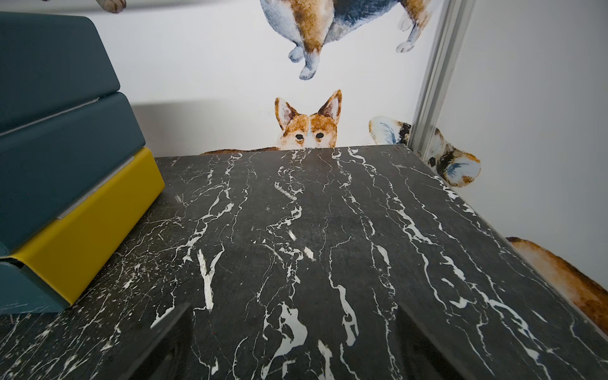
Input: Compute the distance along the gripper's forward axis from the finger tips to the yellow strip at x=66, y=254. Use cm. A rough figure will do.
Output: about 9 centimeters
Input: does the gripper need to shift left to line up with the yellow strip
Output: yes
